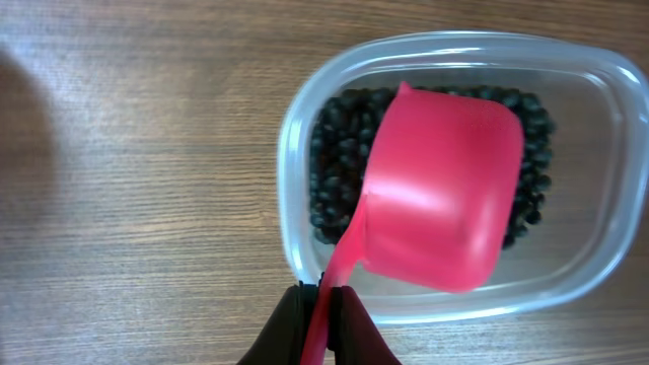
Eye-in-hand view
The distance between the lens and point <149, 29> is 6.7 in.
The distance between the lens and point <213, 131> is 7.3 in.
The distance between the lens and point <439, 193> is 4.9 in.
